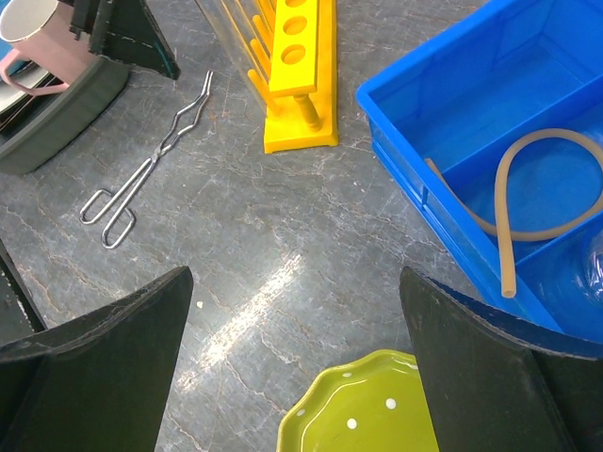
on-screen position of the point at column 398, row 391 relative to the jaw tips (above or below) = below
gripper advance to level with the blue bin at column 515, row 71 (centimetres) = 25.5
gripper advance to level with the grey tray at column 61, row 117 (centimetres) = 30.4
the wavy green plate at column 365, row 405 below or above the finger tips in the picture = below
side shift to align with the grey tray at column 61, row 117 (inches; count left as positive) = +11.1
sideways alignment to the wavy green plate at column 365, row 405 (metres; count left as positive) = -0.053
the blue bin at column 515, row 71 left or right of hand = right
